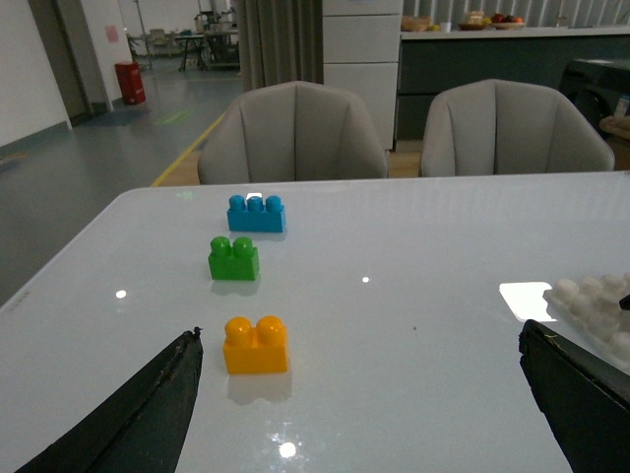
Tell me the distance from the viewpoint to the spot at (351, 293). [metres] Roughly 0.533 m.
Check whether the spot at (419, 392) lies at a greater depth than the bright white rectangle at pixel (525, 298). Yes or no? No.
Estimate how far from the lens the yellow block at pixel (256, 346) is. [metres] Roughly 0.394 m.
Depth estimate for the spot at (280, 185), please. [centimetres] Roughly 89.8 cm.
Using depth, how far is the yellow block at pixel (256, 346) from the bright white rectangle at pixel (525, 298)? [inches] Roughly 13.8 in.
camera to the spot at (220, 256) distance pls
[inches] Roughly 21.2 in.
